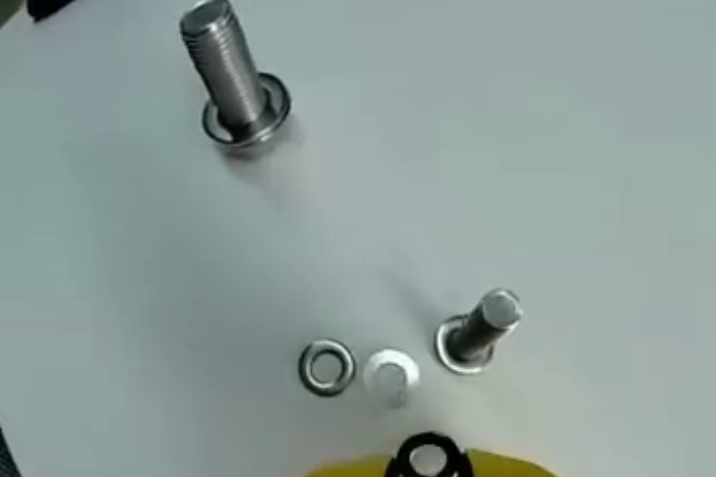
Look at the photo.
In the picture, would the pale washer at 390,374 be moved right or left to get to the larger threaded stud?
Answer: left
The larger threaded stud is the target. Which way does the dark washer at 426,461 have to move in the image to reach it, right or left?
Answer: left
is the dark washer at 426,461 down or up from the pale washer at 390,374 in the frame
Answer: down
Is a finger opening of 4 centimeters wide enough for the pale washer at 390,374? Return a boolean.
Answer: True
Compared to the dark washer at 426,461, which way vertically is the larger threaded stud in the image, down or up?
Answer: up
